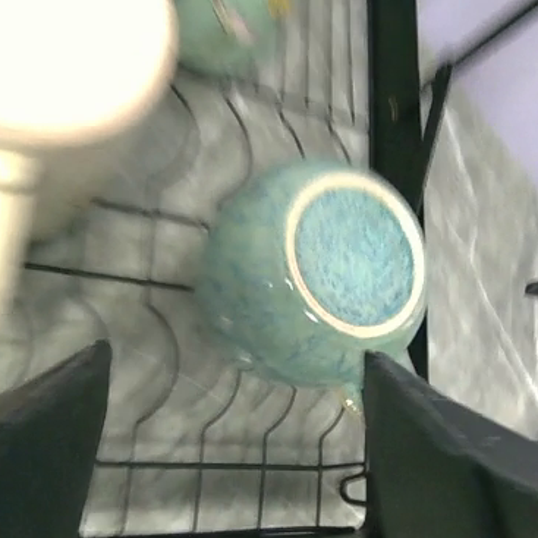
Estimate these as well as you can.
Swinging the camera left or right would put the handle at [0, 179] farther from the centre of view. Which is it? right
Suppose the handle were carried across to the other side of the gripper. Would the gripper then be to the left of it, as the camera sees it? yes
